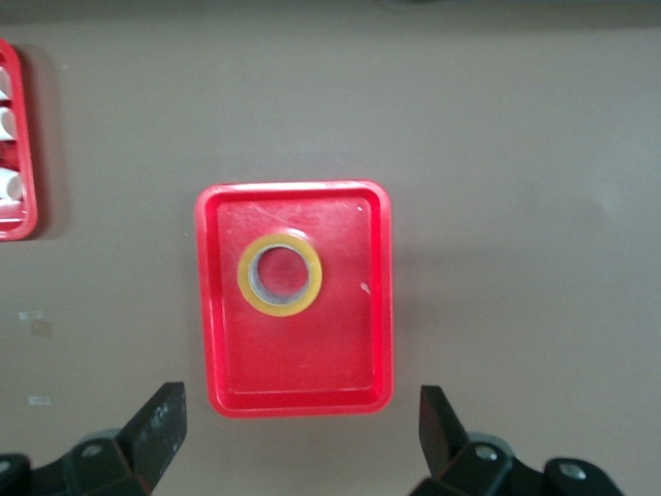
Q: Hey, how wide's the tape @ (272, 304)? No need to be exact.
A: About 11 cm, judging by the image.
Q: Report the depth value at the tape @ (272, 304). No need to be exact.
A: Roughly 53 cm from the viewpoint.
